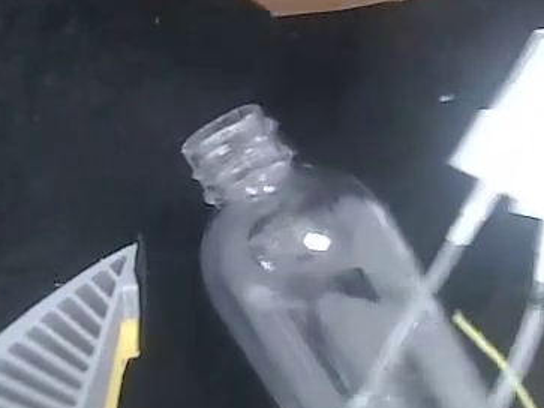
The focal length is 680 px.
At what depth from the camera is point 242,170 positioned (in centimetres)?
13.7

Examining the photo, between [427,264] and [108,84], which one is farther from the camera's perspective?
[427,264]

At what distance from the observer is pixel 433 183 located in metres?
0.187

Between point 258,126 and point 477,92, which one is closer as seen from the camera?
point 258,126

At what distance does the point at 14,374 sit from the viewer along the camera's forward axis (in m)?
0.096

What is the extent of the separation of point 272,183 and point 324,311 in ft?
0.091

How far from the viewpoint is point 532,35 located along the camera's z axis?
0.638 ft

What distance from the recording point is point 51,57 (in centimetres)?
14.0

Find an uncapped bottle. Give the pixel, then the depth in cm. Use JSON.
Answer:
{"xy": [322, 299], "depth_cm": 13.9}

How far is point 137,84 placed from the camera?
5.86 inches

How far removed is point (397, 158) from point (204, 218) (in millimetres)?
55

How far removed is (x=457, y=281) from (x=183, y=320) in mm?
80

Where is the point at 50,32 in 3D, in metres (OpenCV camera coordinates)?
(-0.047, -0.036, 0.139)

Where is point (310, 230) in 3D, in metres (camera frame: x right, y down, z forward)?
(0.008, 0.005, 0.138)

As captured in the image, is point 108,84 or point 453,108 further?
point 453,108

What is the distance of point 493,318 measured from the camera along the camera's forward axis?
0.202 metres

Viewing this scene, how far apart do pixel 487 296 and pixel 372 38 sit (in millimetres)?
81

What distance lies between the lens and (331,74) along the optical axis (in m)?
0.169
